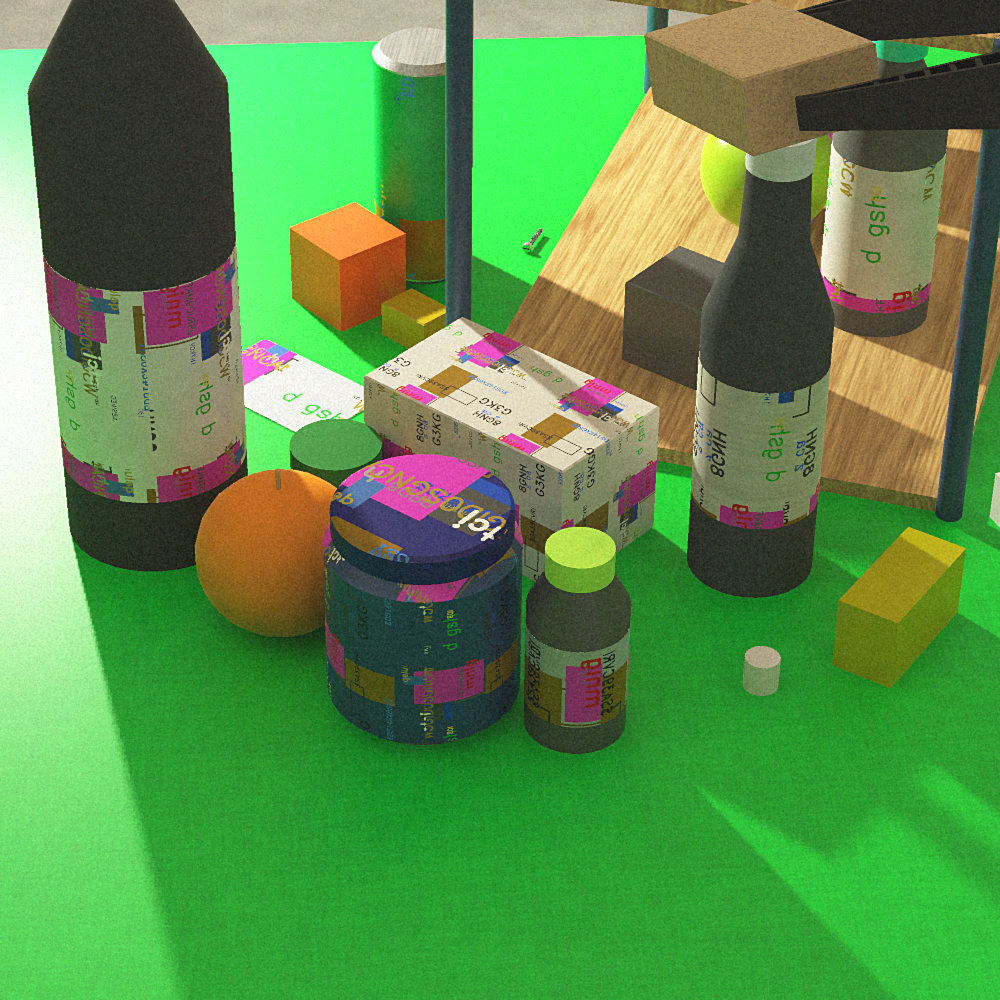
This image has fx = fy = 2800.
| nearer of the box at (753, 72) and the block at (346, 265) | The box. |
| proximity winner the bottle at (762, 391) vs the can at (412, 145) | The bottle. |
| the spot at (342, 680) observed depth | 1.2 m. |
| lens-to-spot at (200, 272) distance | 1.3 m. |
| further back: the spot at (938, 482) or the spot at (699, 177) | The spot at (699, 177). |
